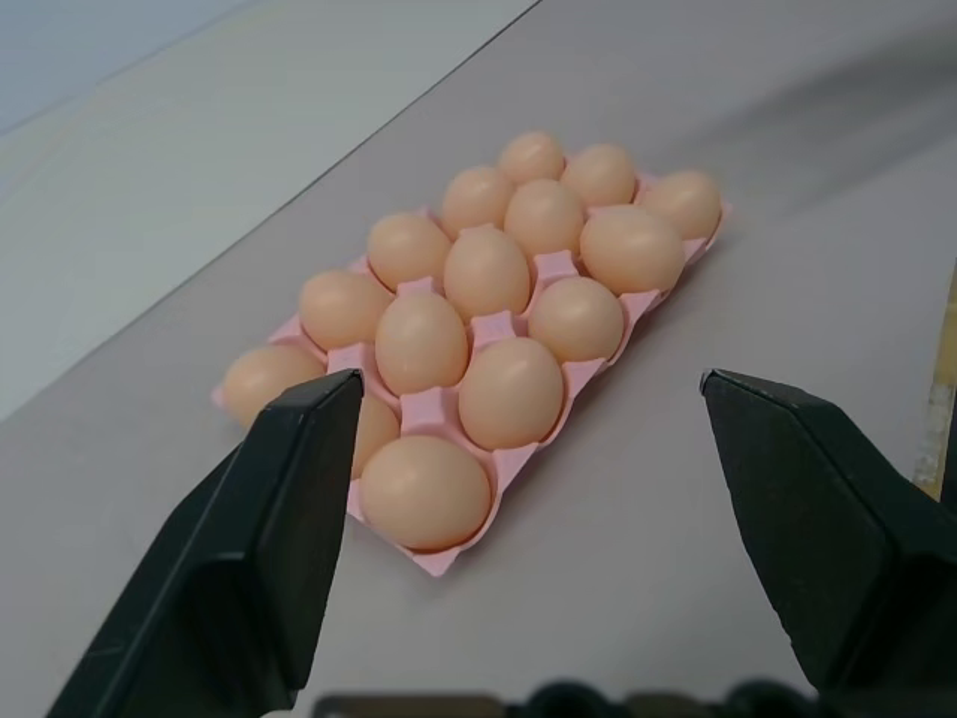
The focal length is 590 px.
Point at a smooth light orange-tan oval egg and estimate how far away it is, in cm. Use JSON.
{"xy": [486, 280], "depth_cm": 25.9}
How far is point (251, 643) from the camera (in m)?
0.065
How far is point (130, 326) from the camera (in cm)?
34.0
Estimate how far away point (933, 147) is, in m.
0.342
